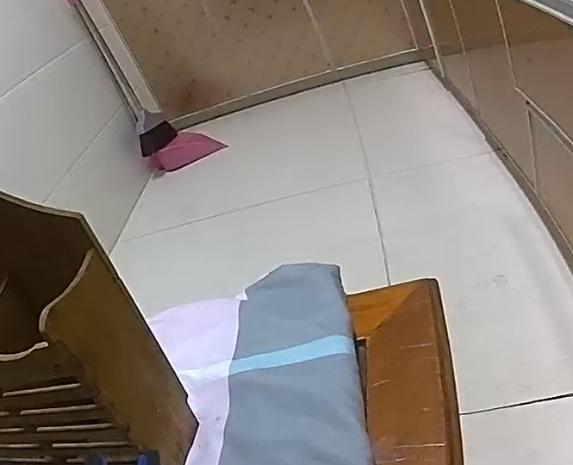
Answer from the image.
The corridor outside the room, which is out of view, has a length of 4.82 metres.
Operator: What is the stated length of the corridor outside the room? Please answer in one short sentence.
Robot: The corridor is stated to be 4.82 metres long.
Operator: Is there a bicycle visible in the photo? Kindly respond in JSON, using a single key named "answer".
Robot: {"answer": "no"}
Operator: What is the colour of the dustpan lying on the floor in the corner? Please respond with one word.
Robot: Pink
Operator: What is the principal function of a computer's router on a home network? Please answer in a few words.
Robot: Directing traffic between networks
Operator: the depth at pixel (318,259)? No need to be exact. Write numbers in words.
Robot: one thousand one hundred ninety-two millimetres
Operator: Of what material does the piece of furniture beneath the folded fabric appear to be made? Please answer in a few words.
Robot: Brown varnished wood
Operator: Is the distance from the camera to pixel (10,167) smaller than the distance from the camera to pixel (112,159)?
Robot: yes
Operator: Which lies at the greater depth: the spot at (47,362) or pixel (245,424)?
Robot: pixel (245,424)
